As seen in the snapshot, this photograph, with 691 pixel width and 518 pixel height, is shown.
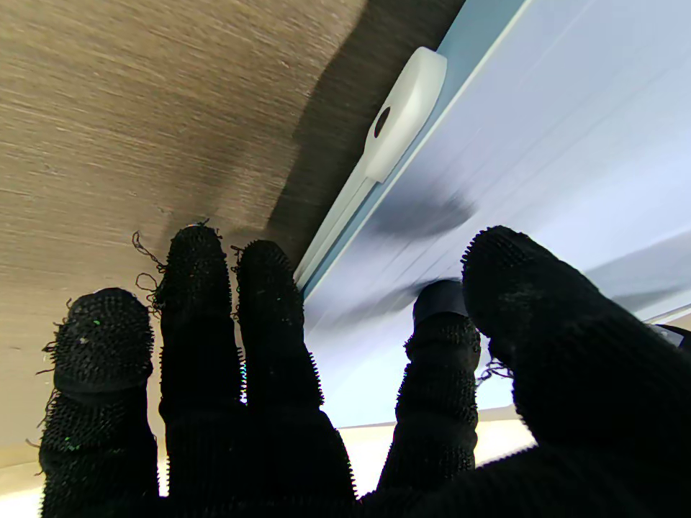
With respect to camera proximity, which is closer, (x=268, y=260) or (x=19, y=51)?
(x=19, y=51)

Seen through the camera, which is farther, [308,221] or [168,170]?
[308,221]

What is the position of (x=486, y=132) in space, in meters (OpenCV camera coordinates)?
(0.032, -0.029, 0.095)

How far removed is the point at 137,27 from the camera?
0.249 ft

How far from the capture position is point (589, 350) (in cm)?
6.5

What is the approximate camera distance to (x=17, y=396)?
0.214 metres

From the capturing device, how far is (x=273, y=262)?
0.372 feet

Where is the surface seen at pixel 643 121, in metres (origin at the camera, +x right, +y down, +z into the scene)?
(0.075, -0.035, 0.106)

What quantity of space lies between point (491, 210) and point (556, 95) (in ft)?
0.115

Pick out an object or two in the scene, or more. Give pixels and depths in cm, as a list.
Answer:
- white clip [403, 111]: 9.1 cm

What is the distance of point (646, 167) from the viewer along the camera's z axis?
0.123m

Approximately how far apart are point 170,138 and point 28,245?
67 mm

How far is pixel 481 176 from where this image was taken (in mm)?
106

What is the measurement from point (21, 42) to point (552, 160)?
0.126 metres

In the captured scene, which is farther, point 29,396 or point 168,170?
point 29,396

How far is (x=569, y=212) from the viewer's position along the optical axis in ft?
0.433

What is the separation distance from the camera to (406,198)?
0.104m

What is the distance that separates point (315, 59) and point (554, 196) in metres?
0.080
